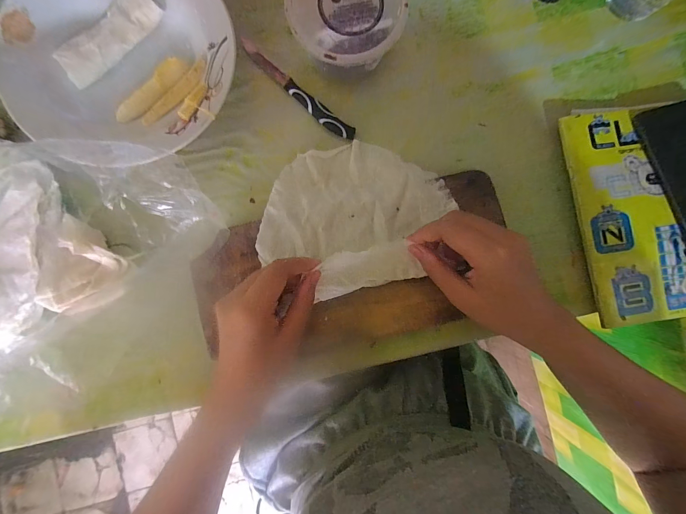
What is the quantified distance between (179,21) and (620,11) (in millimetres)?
465

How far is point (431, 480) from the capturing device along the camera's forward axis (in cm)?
22.1

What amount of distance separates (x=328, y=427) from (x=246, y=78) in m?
0.416

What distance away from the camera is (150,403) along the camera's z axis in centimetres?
28.3

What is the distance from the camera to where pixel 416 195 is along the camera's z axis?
28.4 cm

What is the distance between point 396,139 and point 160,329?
30.3 centimetres

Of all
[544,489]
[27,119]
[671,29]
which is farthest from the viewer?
[671,29]

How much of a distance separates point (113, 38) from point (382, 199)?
0.993 feet

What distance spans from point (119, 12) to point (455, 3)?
338 mm

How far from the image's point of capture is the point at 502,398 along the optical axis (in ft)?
1.315

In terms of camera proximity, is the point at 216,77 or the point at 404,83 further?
the point at 404,83

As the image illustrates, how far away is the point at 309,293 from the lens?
9.69 inches

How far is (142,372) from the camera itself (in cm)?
28.5

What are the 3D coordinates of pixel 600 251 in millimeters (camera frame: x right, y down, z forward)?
(246, -5, 282)

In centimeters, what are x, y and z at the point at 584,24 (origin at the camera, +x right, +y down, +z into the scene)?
(26.0, -25.1, 31.7)

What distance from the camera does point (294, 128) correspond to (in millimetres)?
304

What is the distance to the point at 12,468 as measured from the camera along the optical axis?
101.1 centimetres

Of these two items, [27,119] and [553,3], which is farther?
[553,3]

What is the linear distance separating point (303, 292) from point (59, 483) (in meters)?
1.427

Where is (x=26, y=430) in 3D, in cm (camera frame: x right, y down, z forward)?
(-30.4, 16.7, 28.4)

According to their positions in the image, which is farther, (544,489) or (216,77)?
(216,77)

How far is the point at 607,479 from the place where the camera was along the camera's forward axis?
48.3 centimetres

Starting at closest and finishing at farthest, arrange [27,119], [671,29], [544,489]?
[544,489]
[27,119]
[671,29]
